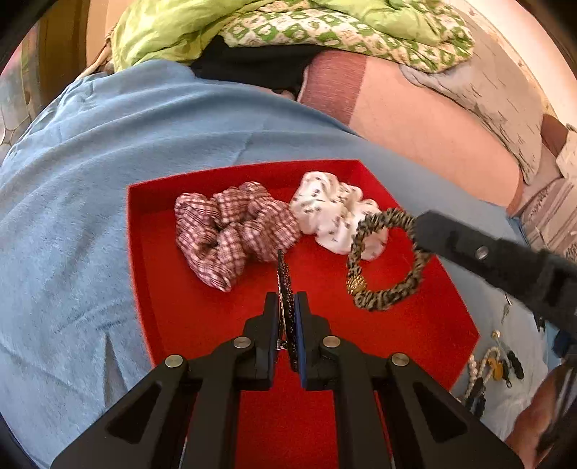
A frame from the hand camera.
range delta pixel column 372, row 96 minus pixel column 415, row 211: 7.0 centimeters
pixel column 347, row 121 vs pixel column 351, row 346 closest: Pixel column 351, row 346
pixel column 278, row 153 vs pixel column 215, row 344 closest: Pixel column 215, row 344
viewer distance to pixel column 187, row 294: 13.4 centimeters
